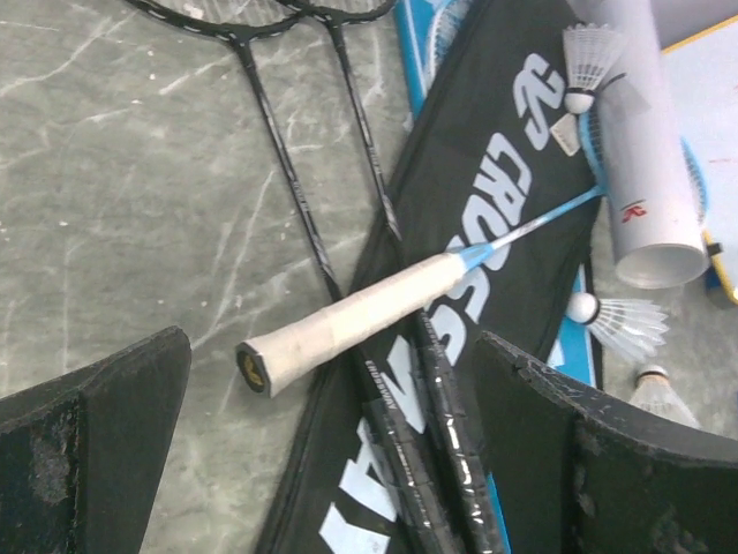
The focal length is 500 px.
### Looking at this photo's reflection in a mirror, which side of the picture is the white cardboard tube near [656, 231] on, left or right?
Left

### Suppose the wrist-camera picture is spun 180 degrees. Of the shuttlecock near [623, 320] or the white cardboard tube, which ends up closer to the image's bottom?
The white cardboard tube

